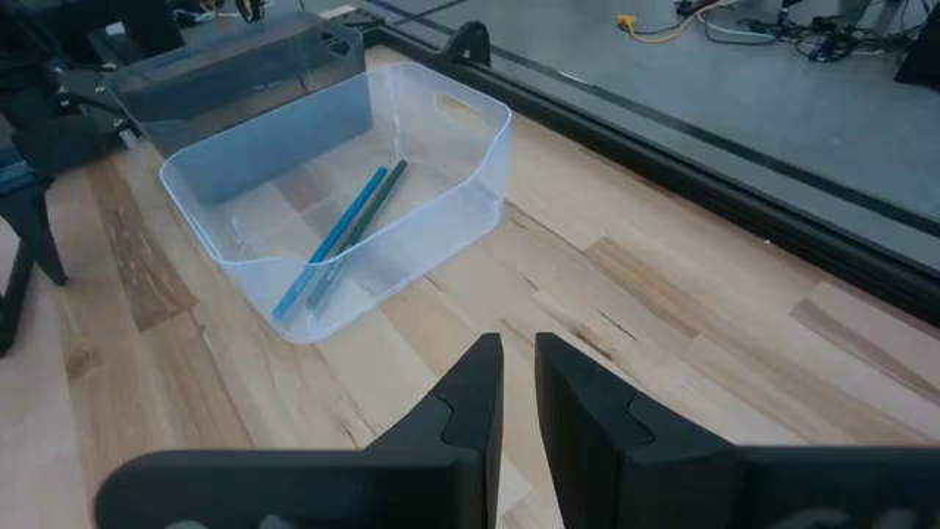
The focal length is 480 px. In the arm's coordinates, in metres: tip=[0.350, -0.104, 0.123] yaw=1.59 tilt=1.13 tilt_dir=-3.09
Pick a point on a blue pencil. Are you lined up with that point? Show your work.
Blue pencil: pixel (298, 285)
Going straight down, the gripper lands: below the picture
Error right in the picture ≈ -0.111 m
Error up in the picture ≈ 0.107 m
Picture right, in the arm's axes = (cos(yaw), sin(yaw)) = (cos(1.59), sin(1.59)) = (-0.019, 1.000)
Picture up, in the arm's axes = (-sin(yaw), cos(yaw)) = (-1.000, -0.019)
Move = error right × picture right + error up × picture up = -0.111 × (-0.019, 1.000) + 0.107 × (-1.000, -0.019) = (-0.105, -0.113) m
New position = tip + move = (0.350, -0.104) + (-0.105, -0.113) = (0.245, -0.217) m
Distance to move = √((-0.105)² + (-0.113)²) = 0.154 m
Lined up (within 0.02 m)? 0.154 ≥ 0.02, so no
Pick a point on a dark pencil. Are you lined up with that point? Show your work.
Dark pencil: pixel (328, 278)
Going straight down, the gripper lands: below the picture
Error right in the picture ≈ -0.097 m
Error up in the picture ≈ 0.115 m
Picture right, in the arm's axes = (cos(yaw), sin(yaw)) = (cos(1.59), sin(1.59)) = (-0.019, 1.000)
Picture up, in the arm's axes = (-sin(yaw), cos(yaw)) = (-1.000, -0.019)
Move = error right × picture right + error up × picture up = -0.097 × (-0.019, 1.000) + 0.115 × (-1.000, -0.019) = (-0.113, -0.099) m
New position = tip + move = (0.350, -0.104) + (-0.113, -0.099) = (0.237, -0.203) m
Distance to move = √((-0.113)² + (-0.099)²) = 0.150 m
Lined up (within 0.02 m)? 0.150 ≥ 0.02, so no
